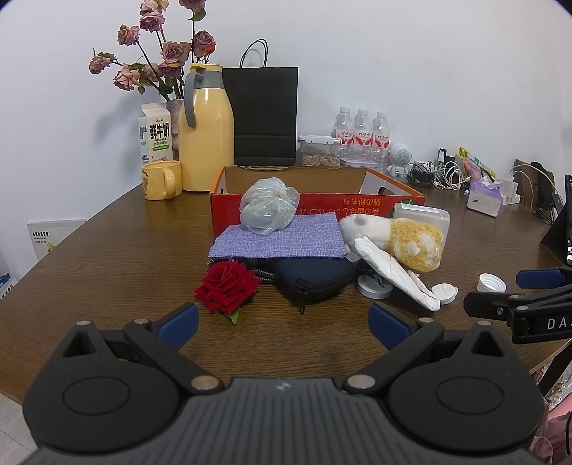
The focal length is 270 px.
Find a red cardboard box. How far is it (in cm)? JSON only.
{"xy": [378, 197], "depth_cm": 37.3}
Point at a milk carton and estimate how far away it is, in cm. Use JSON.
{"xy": [156, 142], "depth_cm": 62.1}
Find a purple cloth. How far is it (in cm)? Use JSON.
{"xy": [310, 234], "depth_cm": 30.0}
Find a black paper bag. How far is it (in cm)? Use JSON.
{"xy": [263, 96], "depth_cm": 66.0}
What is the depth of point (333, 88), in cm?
75.5
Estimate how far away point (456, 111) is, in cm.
78.9
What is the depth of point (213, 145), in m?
0.58
